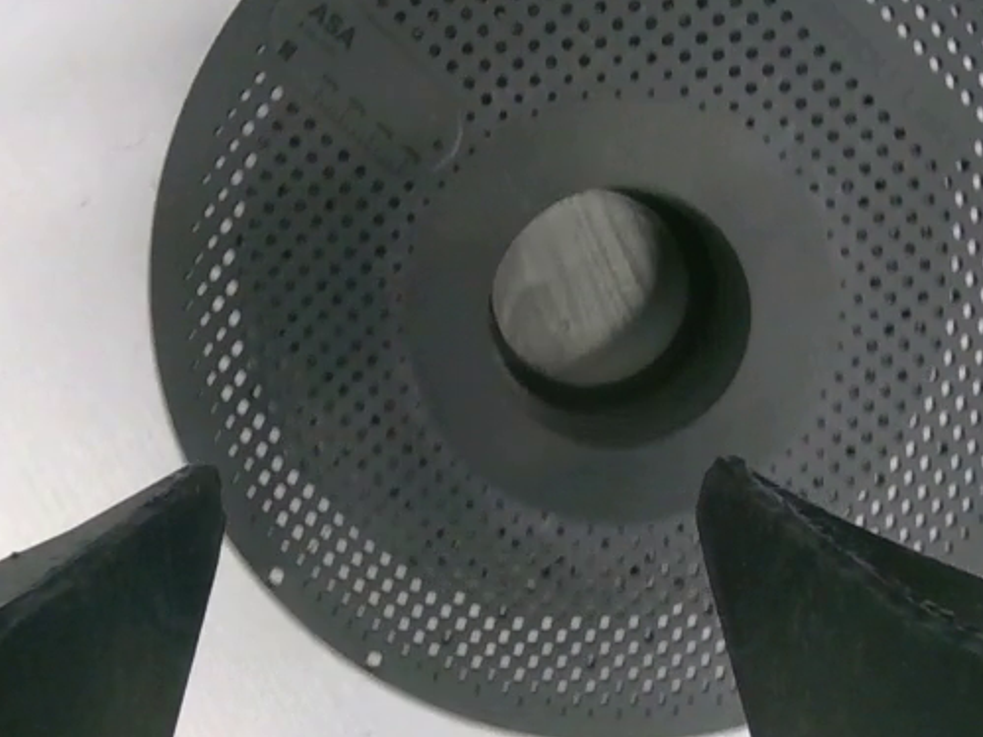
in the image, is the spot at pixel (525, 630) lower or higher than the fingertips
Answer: lower
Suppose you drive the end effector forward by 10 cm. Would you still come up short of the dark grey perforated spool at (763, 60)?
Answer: no
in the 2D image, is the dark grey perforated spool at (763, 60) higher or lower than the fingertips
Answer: higher
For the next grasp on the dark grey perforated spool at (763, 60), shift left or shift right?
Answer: right
